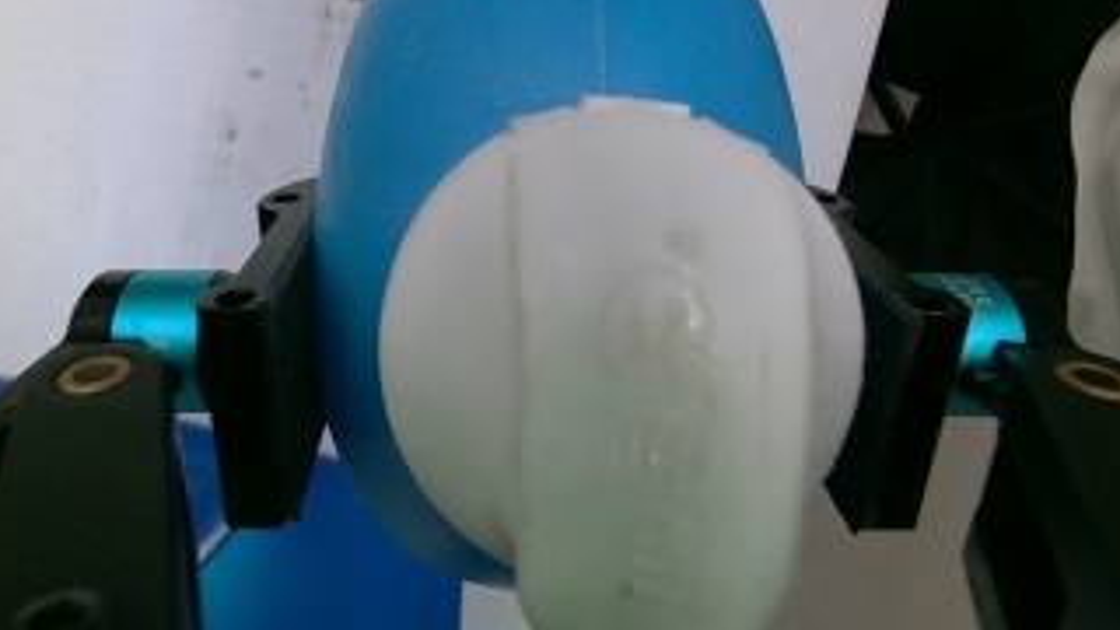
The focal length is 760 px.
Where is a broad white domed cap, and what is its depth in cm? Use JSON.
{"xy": [621, 309], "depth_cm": 5.4}
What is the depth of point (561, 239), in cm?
5.7
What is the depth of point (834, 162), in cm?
36.6
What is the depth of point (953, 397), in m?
0.079
